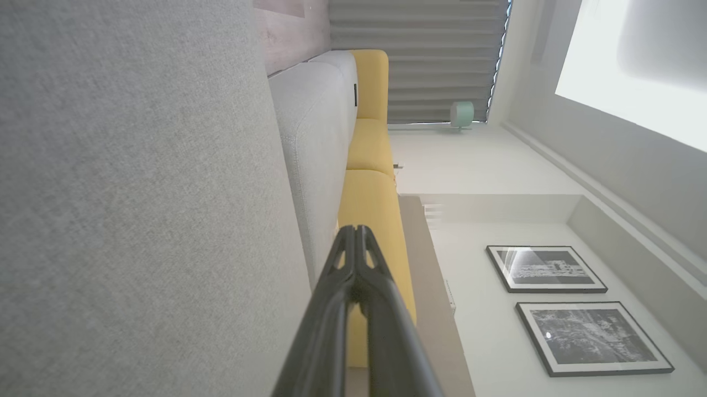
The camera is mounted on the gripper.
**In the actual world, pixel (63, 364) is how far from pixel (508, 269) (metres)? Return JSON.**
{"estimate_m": 2.0}

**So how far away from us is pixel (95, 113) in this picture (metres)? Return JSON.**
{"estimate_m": 0.1}

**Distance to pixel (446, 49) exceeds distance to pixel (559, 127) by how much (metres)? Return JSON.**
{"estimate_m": 0.6}

